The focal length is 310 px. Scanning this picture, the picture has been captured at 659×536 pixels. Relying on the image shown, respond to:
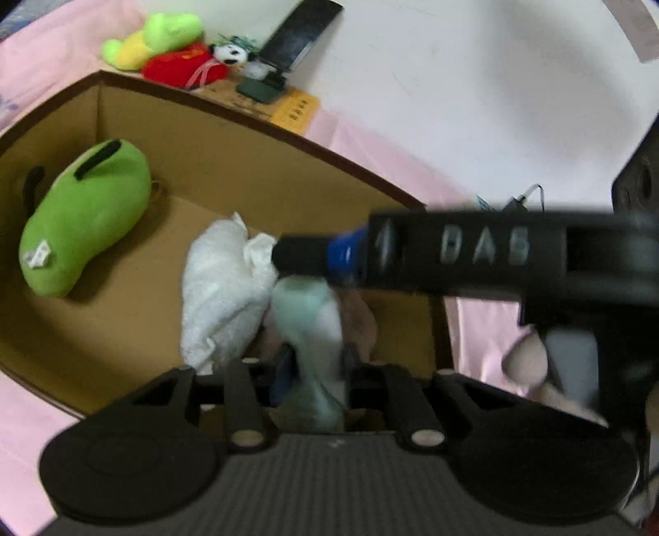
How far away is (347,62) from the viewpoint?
46.9 cm

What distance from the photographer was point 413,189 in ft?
1.68

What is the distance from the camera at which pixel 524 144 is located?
0.53m

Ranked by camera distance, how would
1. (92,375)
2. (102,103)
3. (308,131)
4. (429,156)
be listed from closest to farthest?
(92,375) → (102,103) → (308,131) → (429,156)

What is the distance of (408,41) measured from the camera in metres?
0.42

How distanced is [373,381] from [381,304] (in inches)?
6.45

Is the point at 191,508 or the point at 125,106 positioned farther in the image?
the point at 125,106

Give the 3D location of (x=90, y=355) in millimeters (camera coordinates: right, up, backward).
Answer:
(-172, -57, -154)

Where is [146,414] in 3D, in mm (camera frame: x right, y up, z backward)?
(-48, -35, -60)

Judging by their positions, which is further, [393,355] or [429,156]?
[429,156]

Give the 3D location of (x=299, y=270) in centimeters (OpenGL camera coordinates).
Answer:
(-1.6, 0.1, -12.5)

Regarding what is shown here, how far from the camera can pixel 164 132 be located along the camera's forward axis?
8.23 inches

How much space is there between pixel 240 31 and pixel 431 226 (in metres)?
0.60

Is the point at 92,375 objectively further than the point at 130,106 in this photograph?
No

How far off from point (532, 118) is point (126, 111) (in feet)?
2.20

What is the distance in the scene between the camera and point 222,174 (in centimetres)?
24.5

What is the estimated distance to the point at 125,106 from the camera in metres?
0.18

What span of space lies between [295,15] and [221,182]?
0.37 m

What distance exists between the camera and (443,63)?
1.451 feet

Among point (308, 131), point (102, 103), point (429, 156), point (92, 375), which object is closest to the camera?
point (92, 375)

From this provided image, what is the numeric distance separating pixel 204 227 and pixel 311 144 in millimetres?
123

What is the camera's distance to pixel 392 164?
1.732ft

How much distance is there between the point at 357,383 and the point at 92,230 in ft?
0.61
